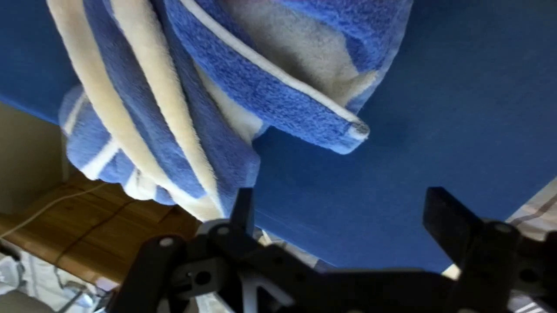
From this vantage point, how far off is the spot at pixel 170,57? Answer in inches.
~9.2 in

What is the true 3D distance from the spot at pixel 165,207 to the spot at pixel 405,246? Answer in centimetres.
~122.8 cm

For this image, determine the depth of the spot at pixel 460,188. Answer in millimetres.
~315 mm

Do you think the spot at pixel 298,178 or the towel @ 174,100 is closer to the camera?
the towel @ 174,100

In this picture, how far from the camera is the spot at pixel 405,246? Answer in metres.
~0.370 m

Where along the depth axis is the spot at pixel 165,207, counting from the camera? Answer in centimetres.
~140.3 cm

